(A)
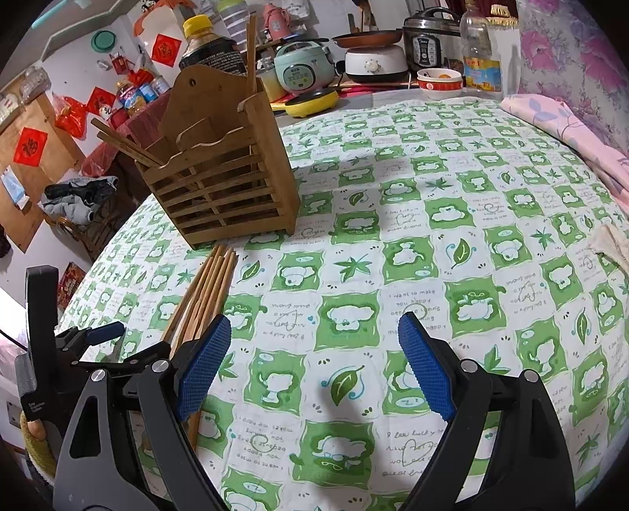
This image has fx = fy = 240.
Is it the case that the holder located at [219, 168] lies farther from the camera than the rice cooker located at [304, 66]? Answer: Nope
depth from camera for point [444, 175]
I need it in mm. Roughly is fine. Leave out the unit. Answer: 241
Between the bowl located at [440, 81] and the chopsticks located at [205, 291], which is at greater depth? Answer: bowl
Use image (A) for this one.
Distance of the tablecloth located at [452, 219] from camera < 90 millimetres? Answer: Nope
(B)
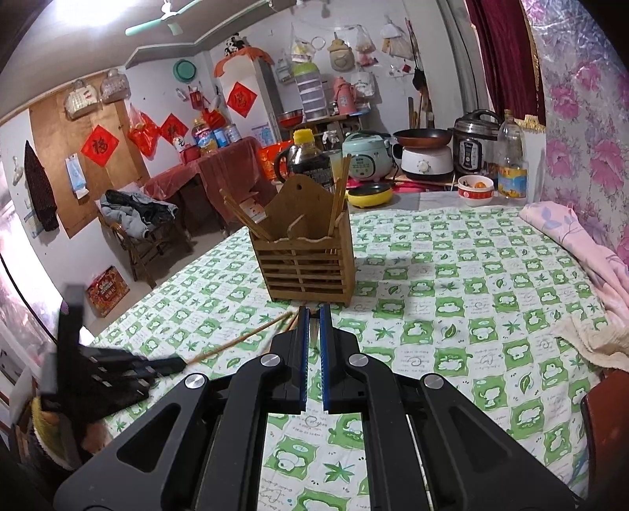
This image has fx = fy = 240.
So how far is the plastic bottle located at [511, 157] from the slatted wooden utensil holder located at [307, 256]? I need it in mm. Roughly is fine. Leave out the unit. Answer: 697
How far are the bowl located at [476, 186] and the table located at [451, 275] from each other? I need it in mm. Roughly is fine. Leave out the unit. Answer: 433
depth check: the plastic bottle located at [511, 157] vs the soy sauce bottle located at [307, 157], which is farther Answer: plastic bottle
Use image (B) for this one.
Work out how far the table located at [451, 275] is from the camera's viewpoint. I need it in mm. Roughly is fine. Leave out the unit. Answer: 364
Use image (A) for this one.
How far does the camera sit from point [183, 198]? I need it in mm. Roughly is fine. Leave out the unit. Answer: 225
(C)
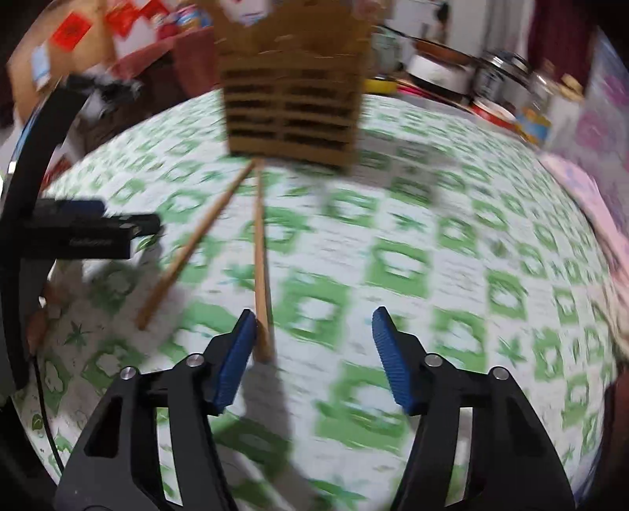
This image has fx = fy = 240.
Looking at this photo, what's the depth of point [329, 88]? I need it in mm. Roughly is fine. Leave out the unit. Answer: 173
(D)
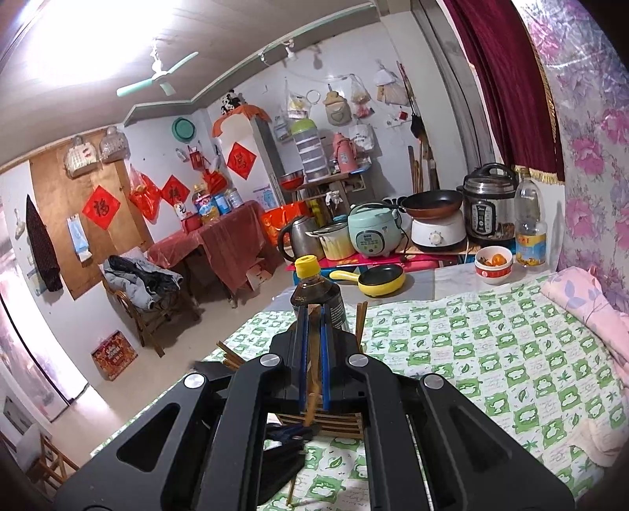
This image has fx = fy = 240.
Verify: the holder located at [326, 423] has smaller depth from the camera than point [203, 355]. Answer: Yep
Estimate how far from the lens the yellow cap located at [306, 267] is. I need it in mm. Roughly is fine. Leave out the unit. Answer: 331
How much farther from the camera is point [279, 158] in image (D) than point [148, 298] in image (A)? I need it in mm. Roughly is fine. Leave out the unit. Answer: 2372
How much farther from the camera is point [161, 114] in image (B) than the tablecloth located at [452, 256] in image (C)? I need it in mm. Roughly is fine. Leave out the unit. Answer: 1863
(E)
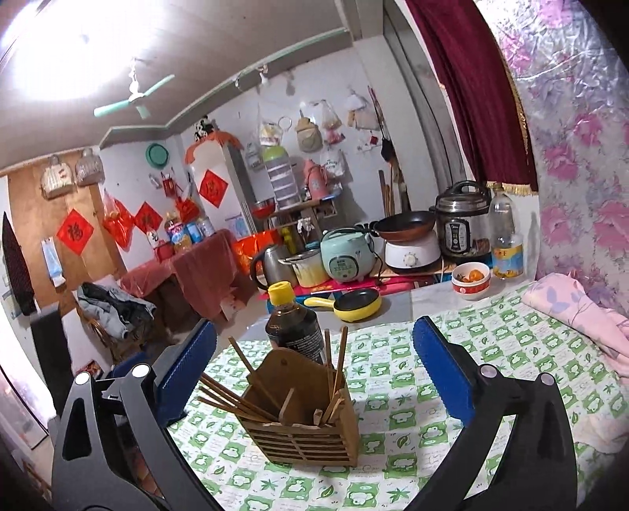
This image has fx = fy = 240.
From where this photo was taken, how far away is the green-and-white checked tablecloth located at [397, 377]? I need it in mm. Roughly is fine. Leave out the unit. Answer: 404
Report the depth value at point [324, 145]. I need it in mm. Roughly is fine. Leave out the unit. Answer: 2293
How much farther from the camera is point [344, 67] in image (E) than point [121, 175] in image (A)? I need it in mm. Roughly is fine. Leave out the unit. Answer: 340
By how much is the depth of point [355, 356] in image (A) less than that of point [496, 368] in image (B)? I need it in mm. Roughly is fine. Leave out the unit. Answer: 52
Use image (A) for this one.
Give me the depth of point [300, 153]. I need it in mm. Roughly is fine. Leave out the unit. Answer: 382
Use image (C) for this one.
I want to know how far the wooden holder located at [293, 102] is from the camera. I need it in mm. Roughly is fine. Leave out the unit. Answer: 192
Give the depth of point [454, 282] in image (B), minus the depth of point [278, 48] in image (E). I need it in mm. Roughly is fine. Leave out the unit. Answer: -1267
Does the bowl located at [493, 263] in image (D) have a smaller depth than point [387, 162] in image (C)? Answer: Nope
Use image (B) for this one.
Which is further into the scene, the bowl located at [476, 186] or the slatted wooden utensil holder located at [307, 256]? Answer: bowl
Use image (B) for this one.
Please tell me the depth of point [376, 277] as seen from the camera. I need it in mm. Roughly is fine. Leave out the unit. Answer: 419
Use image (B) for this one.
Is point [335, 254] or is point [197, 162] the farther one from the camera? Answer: point [197, 162]
